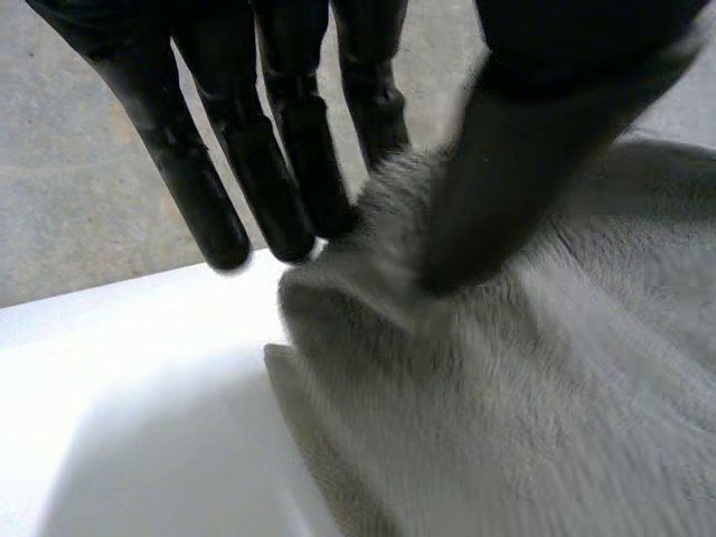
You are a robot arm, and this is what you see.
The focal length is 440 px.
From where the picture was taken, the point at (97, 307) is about 372 millimetres away.
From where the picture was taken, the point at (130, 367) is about 242 millimetres away.
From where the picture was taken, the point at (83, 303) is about 392 millimetres away.
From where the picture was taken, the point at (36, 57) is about 392 millimetres away.
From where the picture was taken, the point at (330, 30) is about 489 millimetres away.
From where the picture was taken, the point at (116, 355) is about 263 millimetres away.
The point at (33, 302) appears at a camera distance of 424 millimetres.
